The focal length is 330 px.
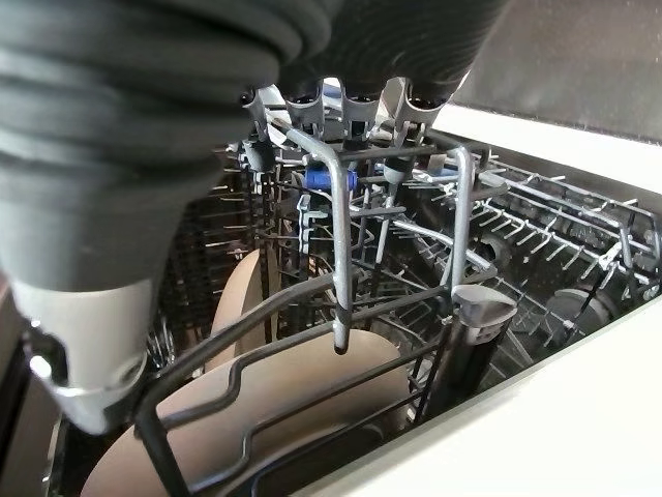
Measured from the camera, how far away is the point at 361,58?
0.073m

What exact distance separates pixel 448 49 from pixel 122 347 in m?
0.088

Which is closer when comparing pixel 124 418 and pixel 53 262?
pixel 53 262

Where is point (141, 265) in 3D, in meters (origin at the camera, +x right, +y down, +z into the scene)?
(-0.029, 0.000, 0.054)

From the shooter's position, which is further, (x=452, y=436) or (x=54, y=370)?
(x=452, y=436)

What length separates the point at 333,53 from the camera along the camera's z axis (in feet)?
0.230

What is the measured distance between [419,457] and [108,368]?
0.077m

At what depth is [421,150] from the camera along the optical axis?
12.1cm

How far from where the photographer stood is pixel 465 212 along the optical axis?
4.14 inches

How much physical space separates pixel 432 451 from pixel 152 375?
0.074 metres

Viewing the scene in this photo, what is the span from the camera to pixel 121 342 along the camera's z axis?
0.197 ft

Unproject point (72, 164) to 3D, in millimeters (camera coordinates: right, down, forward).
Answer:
(-31, -13, 43)

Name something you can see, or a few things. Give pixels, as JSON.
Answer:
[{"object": "dishwasher rack", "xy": [341, 249]}]

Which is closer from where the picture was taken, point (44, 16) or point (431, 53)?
point (44, 16)

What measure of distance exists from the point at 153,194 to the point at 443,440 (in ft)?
0.302

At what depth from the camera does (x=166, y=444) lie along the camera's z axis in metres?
0.088

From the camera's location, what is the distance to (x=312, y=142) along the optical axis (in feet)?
0.340

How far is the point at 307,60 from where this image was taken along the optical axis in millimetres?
68
